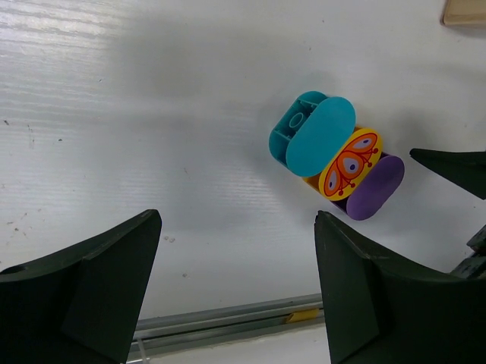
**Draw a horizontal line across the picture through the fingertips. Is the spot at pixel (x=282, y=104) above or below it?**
above

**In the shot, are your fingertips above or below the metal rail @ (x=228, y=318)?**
above

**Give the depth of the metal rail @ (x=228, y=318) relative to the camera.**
about 29.8 cm

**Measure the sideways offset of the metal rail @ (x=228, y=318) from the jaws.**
left 0.9 cm

